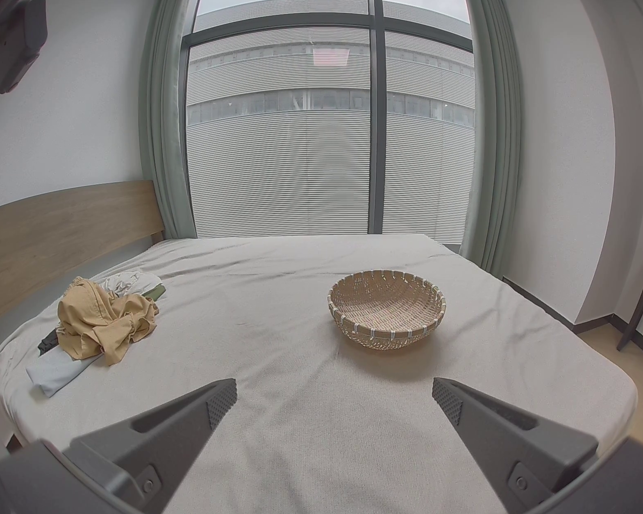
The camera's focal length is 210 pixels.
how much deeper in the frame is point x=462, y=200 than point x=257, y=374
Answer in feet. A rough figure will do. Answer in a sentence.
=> That's about 3 ft.
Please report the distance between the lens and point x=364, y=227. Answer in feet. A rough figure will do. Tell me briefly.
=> Estimated at 5 ft.
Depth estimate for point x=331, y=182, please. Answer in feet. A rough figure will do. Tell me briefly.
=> 5 ft.
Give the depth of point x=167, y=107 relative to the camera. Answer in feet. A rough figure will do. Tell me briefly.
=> 4 ft from the camera.
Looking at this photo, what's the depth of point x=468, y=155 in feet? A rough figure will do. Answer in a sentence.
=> Its depth is about 4 ft.
